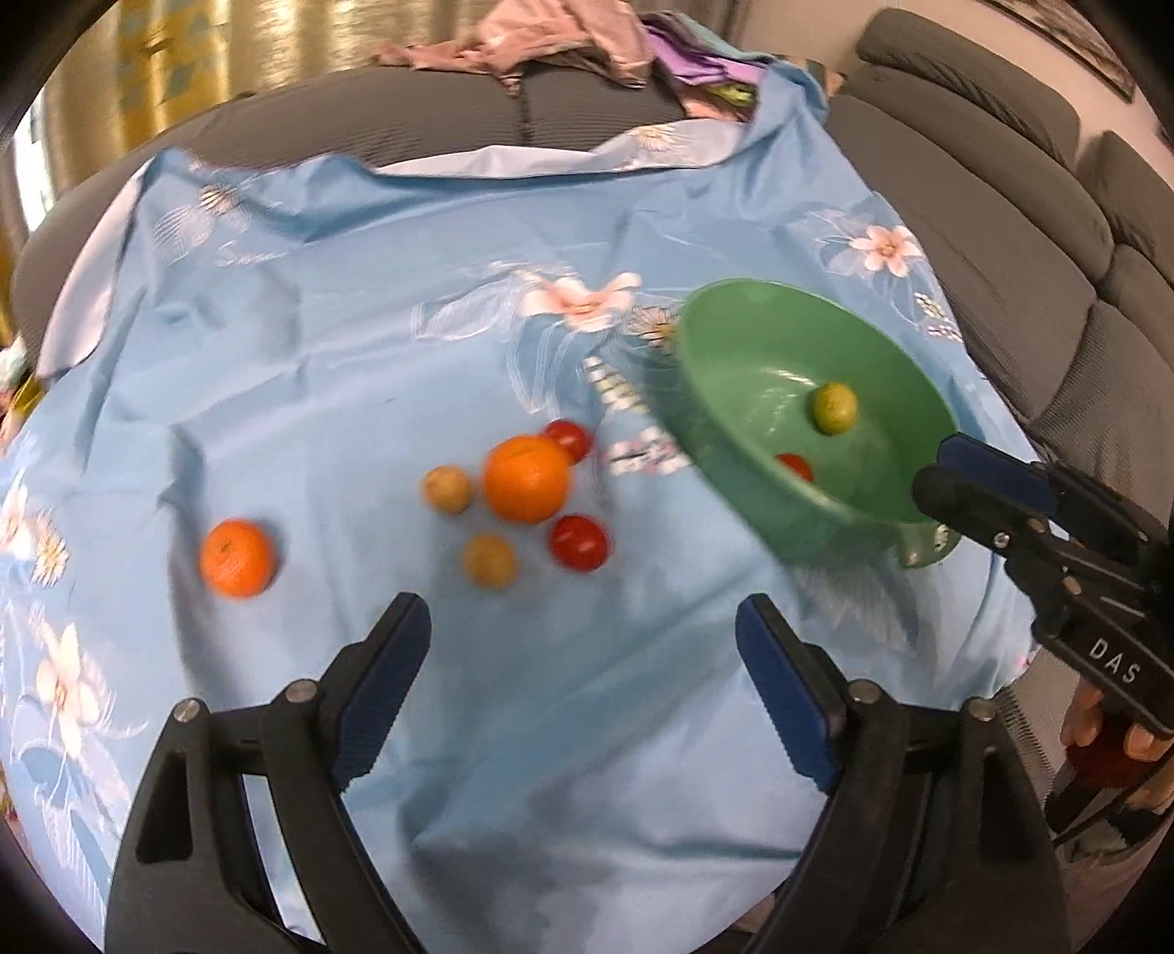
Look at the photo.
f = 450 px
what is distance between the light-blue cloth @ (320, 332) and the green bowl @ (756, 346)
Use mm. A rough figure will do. about 324 mm
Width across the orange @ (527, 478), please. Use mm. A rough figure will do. about 45 mm
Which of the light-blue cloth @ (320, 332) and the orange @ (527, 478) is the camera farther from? the light-blue cloth
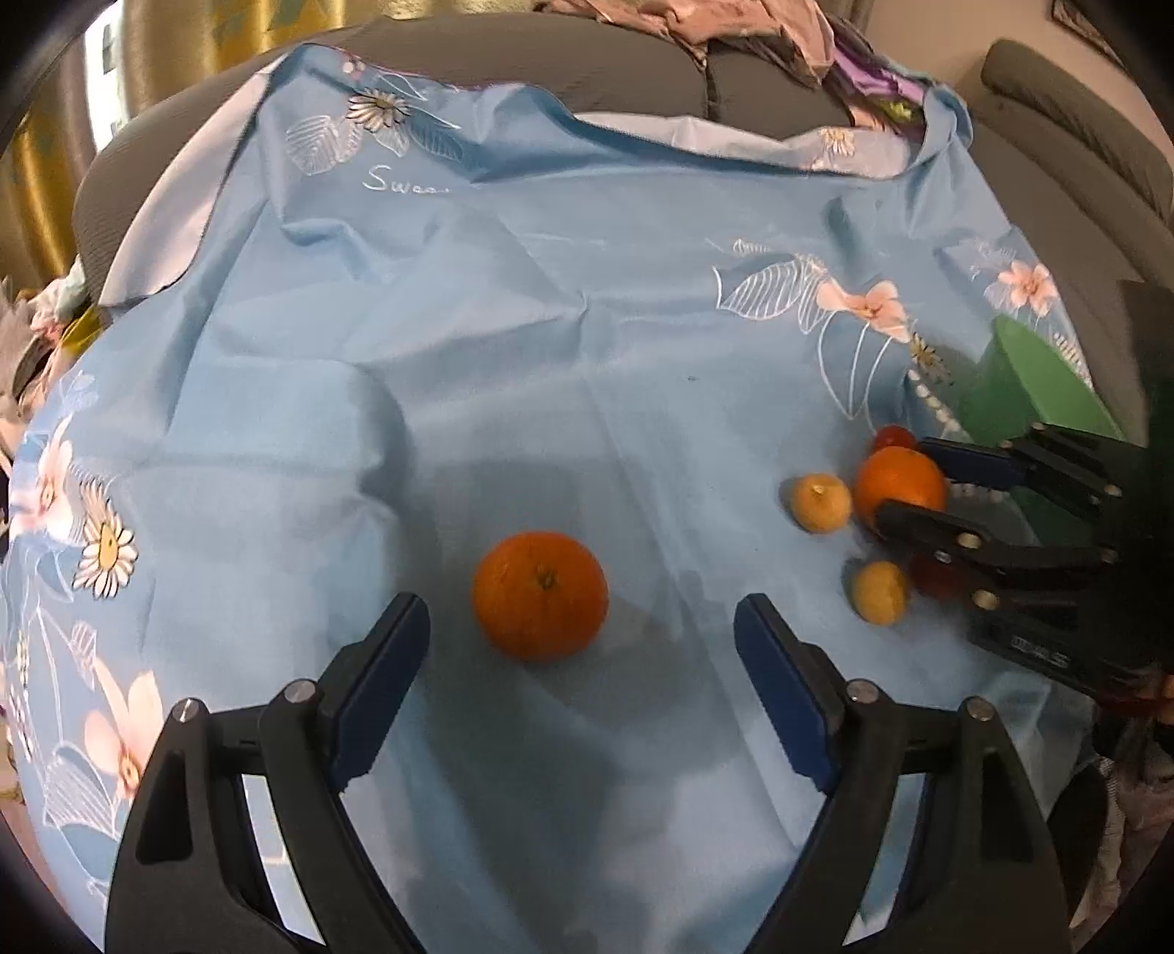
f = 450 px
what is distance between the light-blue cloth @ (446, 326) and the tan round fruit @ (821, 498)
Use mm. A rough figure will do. about 175 mm
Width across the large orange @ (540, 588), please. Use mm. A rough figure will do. about 40 mm
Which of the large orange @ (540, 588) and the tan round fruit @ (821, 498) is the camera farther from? the tan round fruit
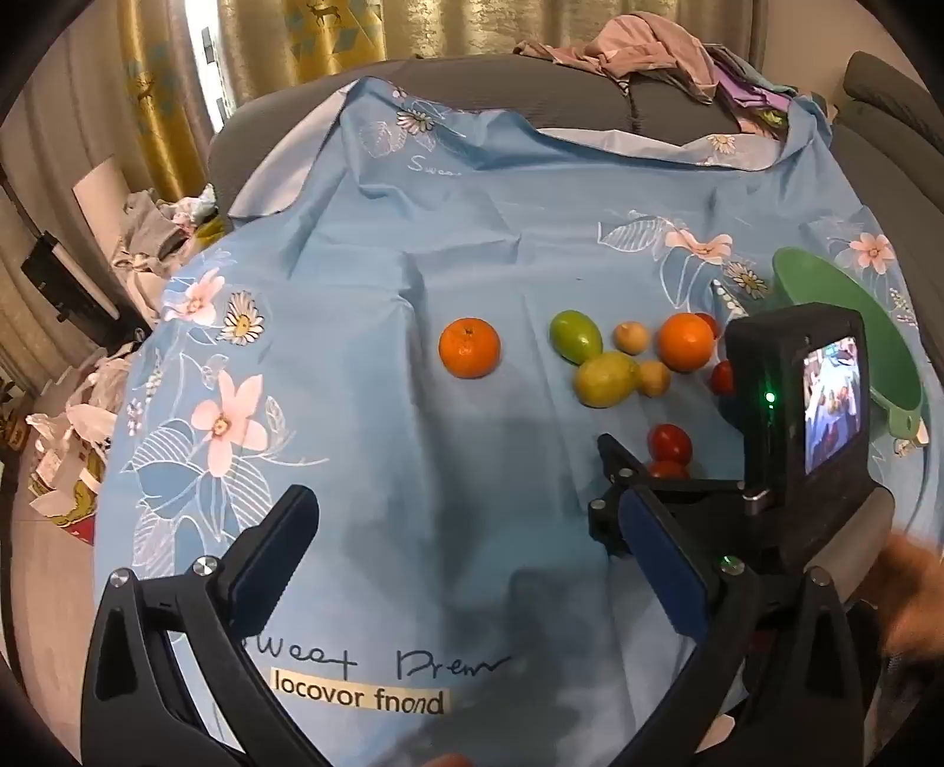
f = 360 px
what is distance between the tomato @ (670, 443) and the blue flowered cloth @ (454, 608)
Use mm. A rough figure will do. about 154 mm
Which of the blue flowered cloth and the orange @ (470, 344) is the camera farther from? the orange
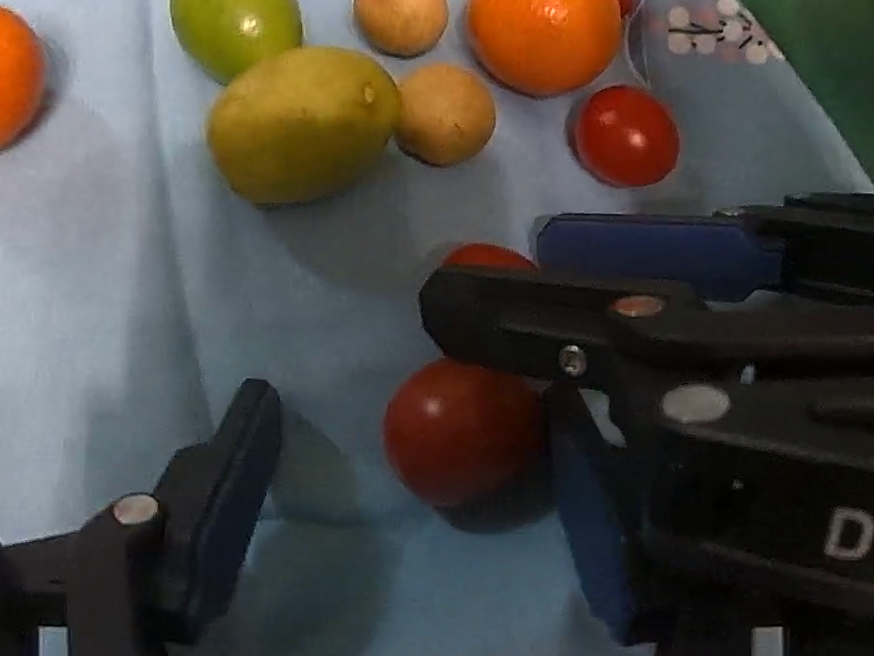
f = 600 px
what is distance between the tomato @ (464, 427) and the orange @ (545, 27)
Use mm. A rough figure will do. about 106 mm
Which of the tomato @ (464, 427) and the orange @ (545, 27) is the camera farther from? the orange
